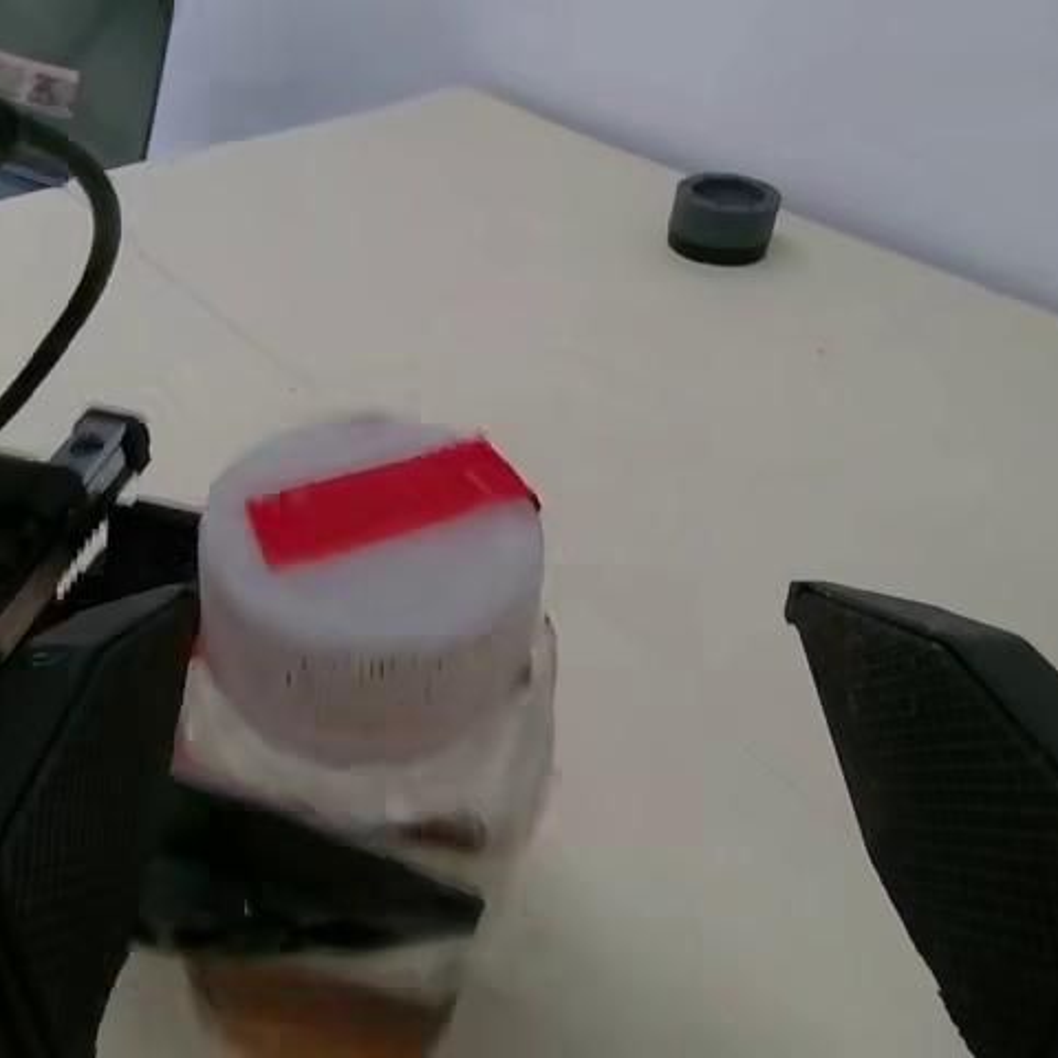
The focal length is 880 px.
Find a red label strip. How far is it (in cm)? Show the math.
Position in the image: (320, 519)
Endpoints: (257, 533), (514, 469)
Span in pixels = sqrt((514 - 257)^2 + (533 - 469)^2) = 265 px
Actual span: about 3.4 cm
Distance from the camera = focal length * actual span / span in pixels = 880 * 3.4 / 265 = 11.3 cm
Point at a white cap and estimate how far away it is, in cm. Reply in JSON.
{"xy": [364, 655], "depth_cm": 9.5}
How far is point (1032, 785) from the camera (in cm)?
6.4
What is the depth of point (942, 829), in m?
0.07
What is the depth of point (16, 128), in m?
0.13
